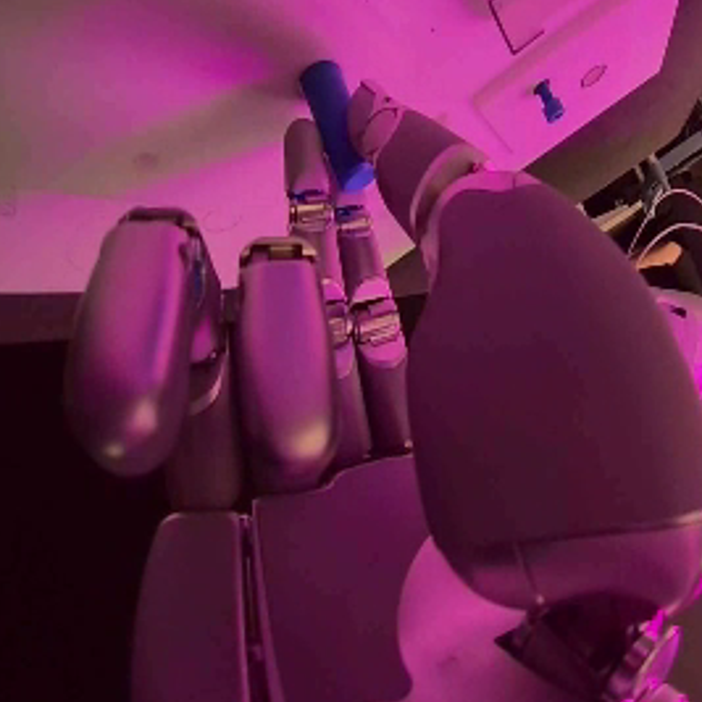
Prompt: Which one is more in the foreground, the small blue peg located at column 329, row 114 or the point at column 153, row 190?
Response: The small blue peg located at column 329, row 114 sits closer.

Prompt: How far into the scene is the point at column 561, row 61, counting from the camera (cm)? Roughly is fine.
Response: 15 cm from the camera.

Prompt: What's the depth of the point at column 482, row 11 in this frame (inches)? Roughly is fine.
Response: About 5 in from the camera.

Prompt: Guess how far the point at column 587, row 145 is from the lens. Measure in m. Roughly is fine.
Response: Estimated at 0.31 m.

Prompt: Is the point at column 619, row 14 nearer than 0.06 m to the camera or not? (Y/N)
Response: N

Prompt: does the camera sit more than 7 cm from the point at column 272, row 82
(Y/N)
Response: Y

